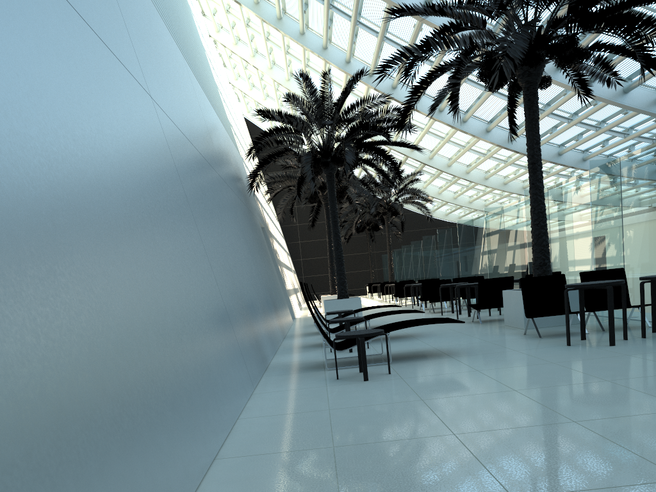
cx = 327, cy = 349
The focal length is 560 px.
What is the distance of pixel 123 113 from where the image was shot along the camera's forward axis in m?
4.40

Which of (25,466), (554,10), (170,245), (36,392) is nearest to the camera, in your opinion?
(25,466)

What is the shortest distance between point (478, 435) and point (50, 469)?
105 inches

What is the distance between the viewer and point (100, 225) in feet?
9.97

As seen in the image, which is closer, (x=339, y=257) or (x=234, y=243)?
(x=234, y=243)

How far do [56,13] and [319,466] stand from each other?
10.8 feet

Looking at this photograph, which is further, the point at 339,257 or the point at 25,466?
the point at 339,257

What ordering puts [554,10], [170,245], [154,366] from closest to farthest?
[154,366] → [170,245] → [554,10]

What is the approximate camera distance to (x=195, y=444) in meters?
3.43

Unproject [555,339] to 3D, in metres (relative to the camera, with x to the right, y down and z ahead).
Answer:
(3.20, -0.15, 7.86)

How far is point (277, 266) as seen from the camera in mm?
19145

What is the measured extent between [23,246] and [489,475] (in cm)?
242

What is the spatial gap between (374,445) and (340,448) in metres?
0.23

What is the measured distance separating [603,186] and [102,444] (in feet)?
30.4

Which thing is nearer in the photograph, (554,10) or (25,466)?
(25,466)

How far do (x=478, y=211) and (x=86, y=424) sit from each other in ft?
121

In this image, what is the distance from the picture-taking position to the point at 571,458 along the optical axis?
3.09 m

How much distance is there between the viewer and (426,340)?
9.24 meters

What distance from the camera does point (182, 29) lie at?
12.6 meters

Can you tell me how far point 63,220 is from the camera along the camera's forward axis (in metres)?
2.58

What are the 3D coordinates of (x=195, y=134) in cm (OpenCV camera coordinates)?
(-201, -326, 846)

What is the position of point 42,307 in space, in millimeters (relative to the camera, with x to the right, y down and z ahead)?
(-1082, -160, 2117)

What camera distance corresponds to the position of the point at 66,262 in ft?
8.07
